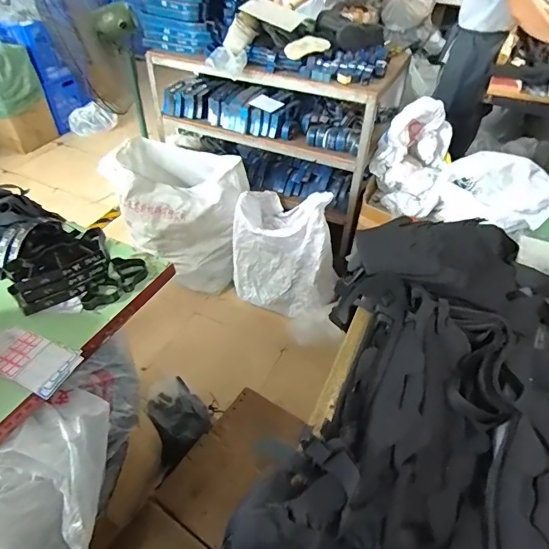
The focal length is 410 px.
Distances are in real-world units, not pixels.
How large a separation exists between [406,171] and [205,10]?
1.135m

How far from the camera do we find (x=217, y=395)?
5.659 ft

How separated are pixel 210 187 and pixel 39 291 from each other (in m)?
1.037

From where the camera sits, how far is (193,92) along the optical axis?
2029mm

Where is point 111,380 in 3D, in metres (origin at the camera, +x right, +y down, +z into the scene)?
(-0.434, 0.283, 1.083)

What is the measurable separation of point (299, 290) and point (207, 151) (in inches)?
37.00

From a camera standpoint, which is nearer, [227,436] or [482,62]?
[227,436]

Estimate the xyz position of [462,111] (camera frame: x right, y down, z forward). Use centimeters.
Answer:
(87.2, -75.6, 191.9)

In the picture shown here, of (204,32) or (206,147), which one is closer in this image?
(204,32)

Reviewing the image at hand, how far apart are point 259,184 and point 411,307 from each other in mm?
1630

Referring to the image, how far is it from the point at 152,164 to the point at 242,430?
4.662 ft

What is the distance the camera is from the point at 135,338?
191.3 cm

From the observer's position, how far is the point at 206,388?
1.760 meters

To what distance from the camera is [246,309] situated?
6.694 ft

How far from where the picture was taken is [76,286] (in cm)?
106.8

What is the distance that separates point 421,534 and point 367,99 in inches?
59.30

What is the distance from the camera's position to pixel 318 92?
1.699 m

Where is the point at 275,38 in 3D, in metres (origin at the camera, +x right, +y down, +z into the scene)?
(0.004, -0.969, 1.691)

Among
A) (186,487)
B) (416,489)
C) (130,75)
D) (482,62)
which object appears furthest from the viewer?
(130,75)

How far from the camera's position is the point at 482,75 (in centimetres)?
184.3

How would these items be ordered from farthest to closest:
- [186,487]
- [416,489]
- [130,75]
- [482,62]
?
[130,75], [482,62], [186,487], [416,489]

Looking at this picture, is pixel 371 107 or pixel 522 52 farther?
pixel 522 52

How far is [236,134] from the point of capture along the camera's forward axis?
6.422 feet
